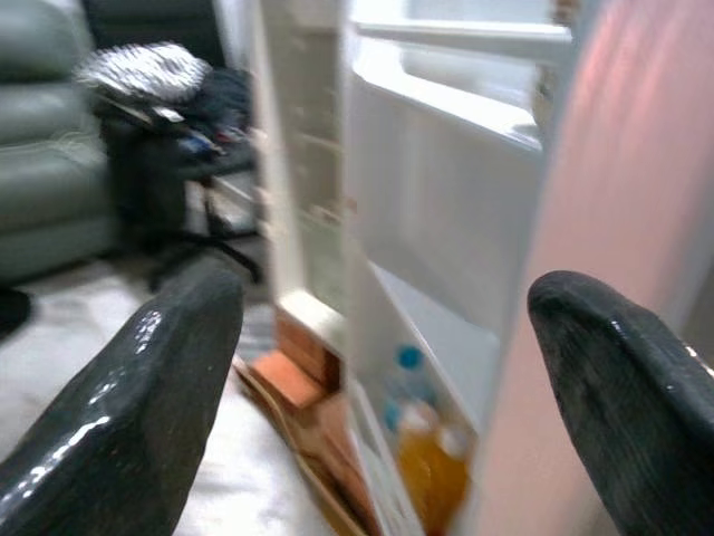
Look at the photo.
What's the distance to point [309, 335] from the camera position (millimetres)? Leave out the unit.
1085
Looking at this photo, what's the depth of point [586, 96] (millimetres)? Leave out the unit.
215
Which object lies further away from the lens, point [339, 484] or point [162, 501]?
point [339, 484]
How far away does point [592, 59] sit from the point where this was shot (millimetres)? Leave out the unit.
207
